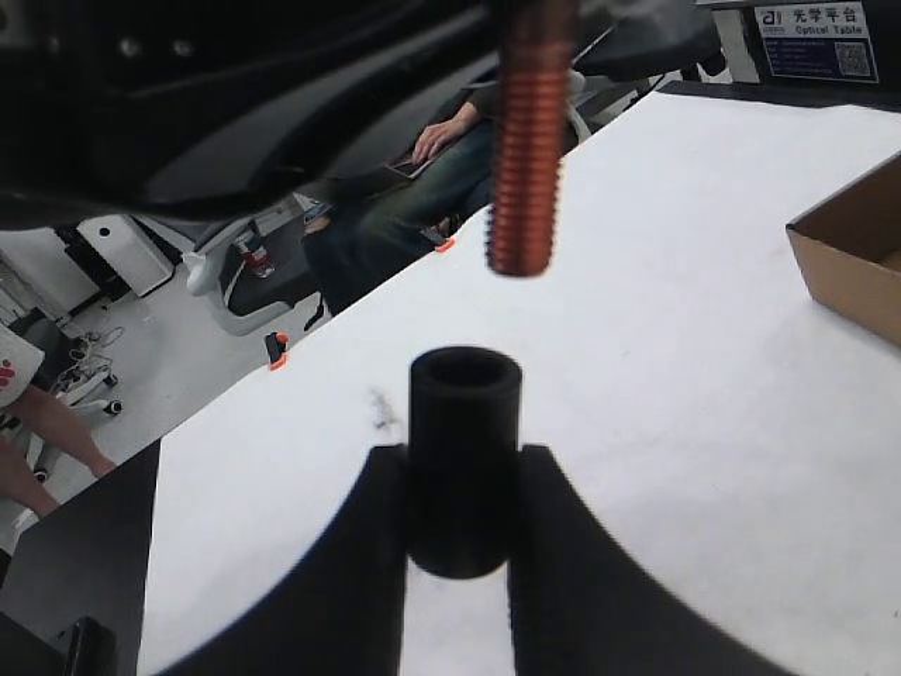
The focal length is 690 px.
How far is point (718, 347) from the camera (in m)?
0.383
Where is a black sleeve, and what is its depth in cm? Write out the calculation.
Position in the image: (465, 457)
Opposite edges: (462, 579), (464, 347)
Apparent size = sqrt((464 - 462)^2 + (579 - 347)^2) = 232 px
True size ≈ 3.6 cm
Depth = focal length * true size / apparent size = 690 * 3.6 / 232 = 10.7 cm
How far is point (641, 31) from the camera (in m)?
1.891
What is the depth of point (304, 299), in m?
2.059
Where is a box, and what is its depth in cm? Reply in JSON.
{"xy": [856, 261], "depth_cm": 31.1}
